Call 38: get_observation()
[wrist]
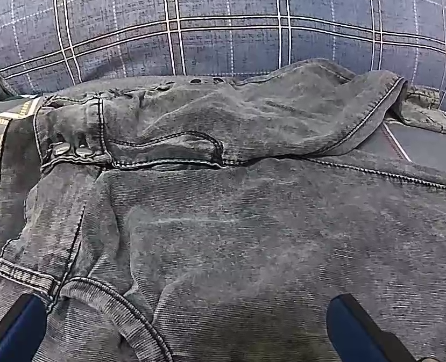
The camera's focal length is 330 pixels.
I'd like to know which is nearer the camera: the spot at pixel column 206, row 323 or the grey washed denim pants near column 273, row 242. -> The spot at pixel column 206, row 323.
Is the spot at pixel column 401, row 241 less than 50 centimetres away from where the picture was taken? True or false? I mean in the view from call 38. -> True.
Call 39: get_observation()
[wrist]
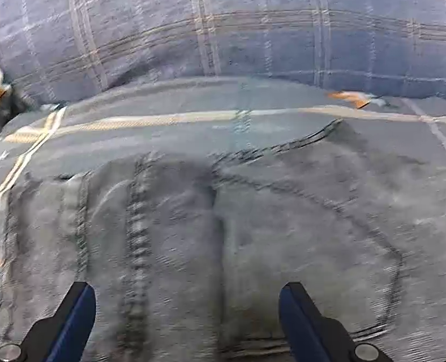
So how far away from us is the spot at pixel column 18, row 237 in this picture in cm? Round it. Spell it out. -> Nineteen centimetres.
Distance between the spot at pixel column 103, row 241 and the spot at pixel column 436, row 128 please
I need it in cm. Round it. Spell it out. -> Forty-three centimetres.
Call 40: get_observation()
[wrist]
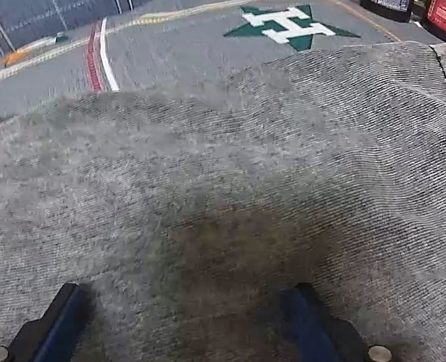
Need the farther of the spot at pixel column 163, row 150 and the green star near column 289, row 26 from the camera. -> The green star near column 289, row 26.
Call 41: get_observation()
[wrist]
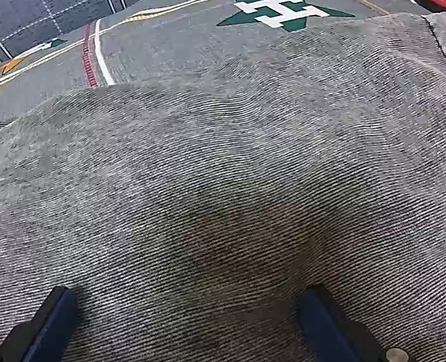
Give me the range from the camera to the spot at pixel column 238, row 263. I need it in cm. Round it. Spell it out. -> Eleven centimetres.
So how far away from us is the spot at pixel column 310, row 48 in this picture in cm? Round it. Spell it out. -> Eighteen centimetres.
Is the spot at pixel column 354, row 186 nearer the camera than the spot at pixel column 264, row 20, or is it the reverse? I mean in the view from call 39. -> The spot at pixel column 354, row 186.
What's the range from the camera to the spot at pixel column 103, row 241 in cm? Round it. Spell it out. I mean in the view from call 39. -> Nineteen centimetres.
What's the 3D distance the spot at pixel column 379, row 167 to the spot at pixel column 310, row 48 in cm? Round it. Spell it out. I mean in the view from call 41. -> Nine centimetres.
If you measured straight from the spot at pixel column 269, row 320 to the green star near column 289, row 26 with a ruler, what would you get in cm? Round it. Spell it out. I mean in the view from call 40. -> Twenty-six centimetres.
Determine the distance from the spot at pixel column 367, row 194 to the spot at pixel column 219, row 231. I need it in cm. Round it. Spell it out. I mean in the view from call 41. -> Six centimetres.
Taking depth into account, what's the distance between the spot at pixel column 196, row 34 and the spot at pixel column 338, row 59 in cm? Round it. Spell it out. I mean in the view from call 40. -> Thirteen centimetres.
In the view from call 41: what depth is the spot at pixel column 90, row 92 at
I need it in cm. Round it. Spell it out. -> Eighteen centimetres.
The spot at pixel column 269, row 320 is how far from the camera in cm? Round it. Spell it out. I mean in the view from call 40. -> Eleven centimetres.
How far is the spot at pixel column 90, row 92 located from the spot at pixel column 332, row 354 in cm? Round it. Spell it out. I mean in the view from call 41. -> Eighteen centimetres.
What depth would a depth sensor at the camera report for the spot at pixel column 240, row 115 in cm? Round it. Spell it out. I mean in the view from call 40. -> Seventeen centimetres.
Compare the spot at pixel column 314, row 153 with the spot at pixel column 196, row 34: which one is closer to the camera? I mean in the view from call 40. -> The spot at pixel column 314, row 153.
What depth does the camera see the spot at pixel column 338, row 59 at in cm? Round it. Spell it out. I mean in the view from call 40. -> Nineteen centimetres.
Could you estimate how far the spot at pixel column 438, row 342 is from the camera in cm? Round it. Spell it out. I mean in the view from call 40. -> Ten centimetres.
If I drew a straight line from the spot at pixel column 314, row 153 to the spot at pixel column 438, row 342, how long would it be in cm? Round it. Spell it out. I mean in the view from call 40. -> Ten centimetres.
